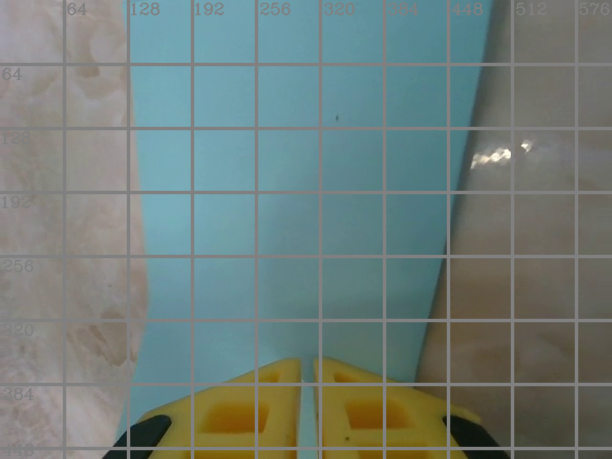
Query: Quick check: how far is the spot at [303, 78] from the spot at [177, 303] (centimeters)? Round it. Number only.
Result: 9
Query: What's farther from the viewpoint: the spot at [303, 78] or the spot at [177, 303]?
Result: spot at [177, 303]
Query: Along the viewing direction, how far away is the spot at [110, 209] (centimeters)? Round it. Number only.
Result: 13
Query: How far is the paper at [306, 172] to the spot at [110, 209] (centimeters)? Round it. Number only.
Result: 9
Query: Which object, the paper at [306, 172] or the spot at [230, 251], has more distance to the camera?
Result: spot at [230, 251]
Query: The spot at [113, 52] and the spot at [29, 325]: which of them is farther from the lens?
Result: spot at [29, 325]
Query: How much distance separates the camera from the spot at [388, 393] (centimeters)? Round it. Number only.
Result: 7
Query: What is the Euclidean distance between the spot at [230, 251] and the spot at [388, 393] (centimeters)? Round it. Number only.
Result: 6
